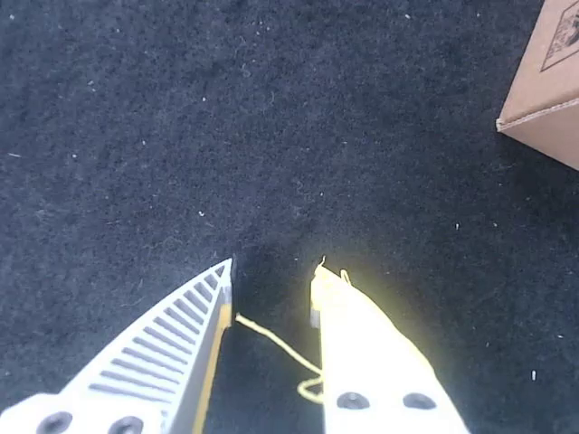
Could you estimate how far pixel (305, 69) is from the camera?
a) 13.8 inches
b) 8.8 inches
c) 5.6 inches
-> c) 5.6 inches
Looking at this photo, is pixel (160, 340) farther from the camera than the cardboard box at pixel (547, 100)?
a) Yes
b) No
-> b) No
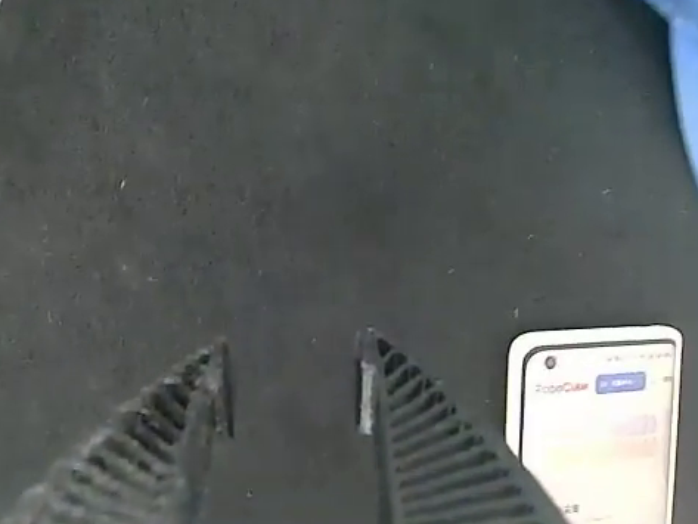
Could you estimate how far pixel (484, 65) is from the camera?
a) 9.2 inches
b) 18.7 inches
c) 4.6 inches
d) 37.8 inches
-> a) 9.2 inches
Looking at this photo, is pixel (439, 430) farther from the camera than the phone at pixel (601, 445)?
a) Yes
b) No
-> b) No
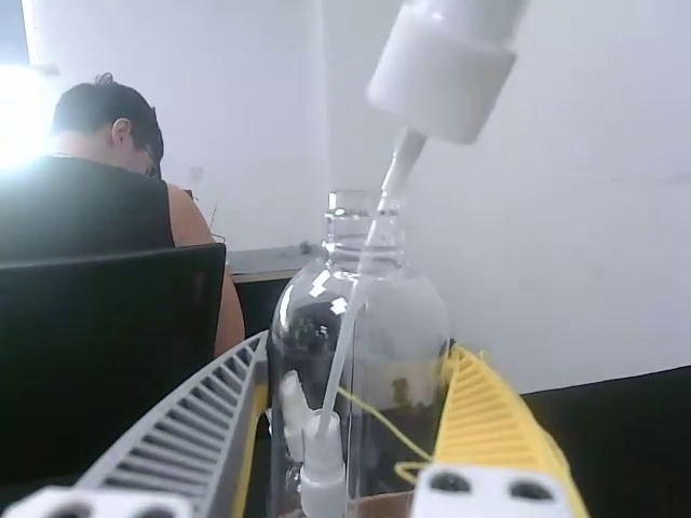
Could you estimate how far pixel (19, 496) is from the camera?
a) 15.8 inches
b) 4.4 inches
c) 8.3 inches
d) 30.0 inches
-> a) 15.8 inches
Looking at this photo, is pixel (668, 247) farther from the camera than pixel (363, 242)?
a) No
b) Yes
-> b) Yes
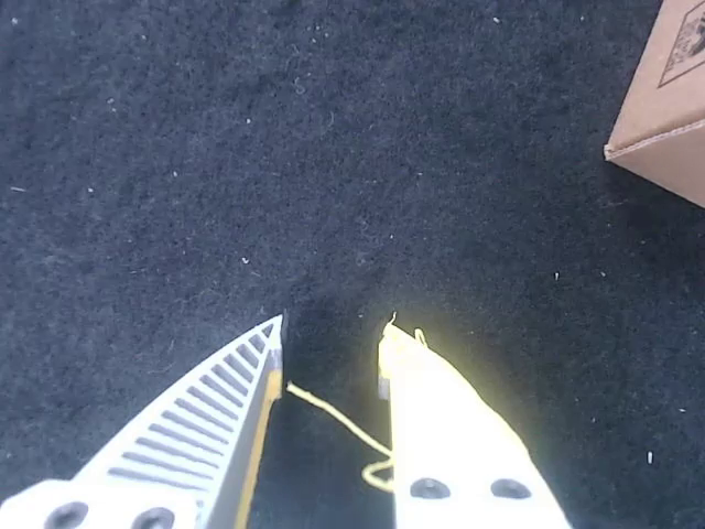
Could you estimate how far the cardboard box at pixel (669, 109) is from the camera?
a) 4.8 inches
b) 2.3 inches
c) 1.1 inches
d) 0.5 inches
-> a) 4.8 inches
